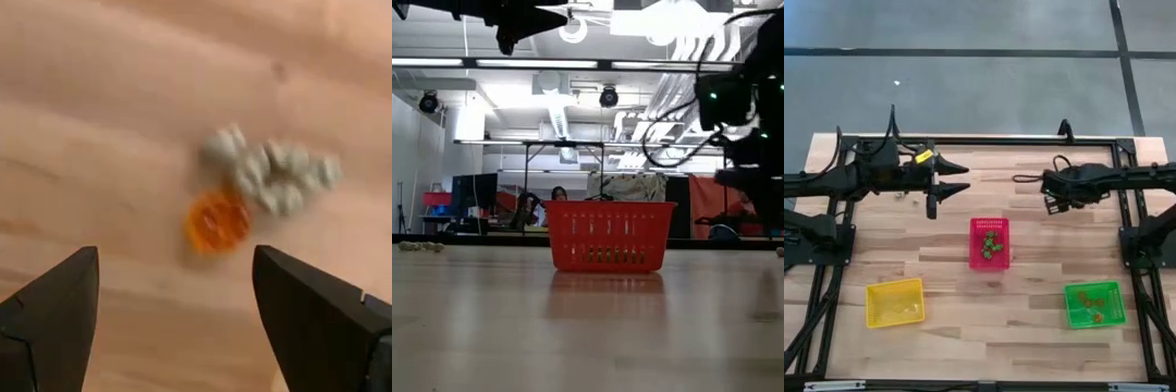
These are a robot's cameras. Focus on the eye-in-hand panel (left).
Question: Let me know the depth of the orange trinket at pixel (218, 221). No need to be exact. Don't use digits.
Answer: Fifteen centimetres.

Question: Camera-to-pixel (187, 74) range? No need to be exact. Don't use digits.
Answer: Fourteen centimetres.

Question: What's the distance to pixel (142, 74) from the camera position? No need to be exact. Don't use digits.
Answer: Fourteen centimetres.

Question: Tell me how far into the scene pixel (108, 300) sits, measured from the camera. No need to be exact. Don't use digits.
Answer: Fourteen centimetres.

